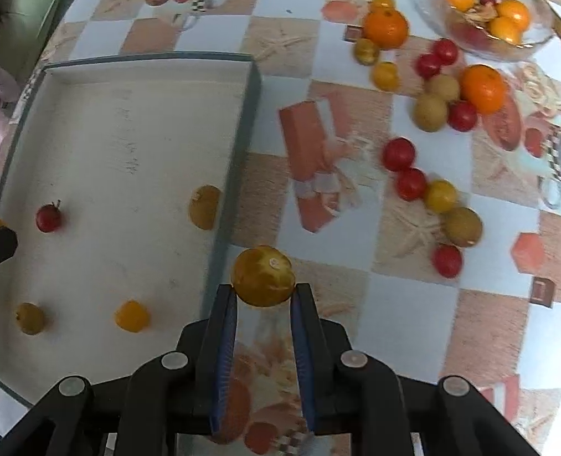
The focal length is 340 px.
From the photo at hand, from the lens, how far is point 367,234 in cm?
21.9

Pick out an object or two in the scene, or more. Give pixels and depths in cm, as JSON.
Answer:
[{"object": "yellow fruit", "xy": [263, 276], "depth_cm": 11.6}]

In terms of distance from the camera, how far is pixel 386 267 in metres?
0.213

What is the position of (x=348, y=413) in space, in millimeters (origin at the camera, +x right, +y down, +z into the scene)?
(15, 41, 67)

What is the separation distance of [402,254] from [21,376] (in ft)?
1.101

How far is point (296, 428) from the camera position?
7.92 inches

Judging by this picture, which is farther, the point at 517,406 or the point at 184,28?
the point at 184,28

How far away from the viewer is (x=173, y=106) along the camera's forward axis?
246mm

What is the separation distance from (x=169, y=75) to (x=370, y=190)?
0.589ft

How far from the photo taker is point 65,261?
23.5 cm

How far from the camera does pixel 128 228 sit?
23.3 cm

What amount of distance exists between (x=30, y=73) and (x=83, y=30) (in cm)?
47.2

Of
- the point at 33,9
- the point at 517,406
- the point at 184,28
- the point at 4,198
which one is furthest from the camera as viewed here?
the point at 33,9

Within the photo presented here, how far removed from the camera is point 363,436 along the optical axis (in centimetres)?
5.5

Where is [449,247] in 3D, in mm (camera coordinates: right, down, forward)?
(107, 14, 197)

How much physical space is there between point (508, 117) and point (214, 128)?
23.4 centimetres

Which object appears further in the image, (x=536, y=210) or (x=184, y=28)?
(x=184, y=28)

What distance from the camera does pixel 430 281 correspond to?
8.20 inches
